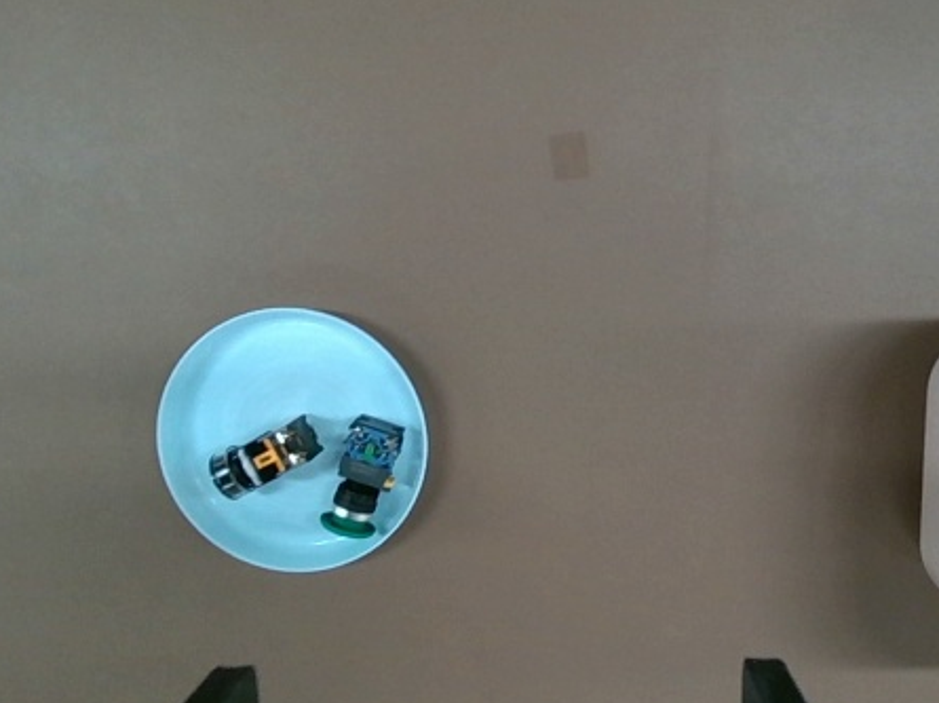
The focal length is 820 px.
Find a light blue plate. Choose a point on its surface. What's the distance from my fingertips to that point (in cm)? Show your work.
Where the fingertips would meet: pixel (506, 676), depth ≈ 16.4 cm
Light blue plate: pixel (266, 368), depth ≈ 56.2 cm
Forward = object depth - fingertip depth = 56.2 - 16.4 = 39.8 cm
Right of the fingertips ≈ -19.0 cm
Down from the fingertips ≈ -6.2 cm
Straight-line distance = sqrt(forward^2 + right^2 + down^2) = sqrt(39.8^2 + (-19.0)^2 + (-6.2)^2) = 44.5 cm
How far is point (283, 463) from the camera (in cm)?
53.9
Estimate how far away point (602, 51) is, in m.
0.53
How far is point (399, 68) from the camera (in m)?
0.53
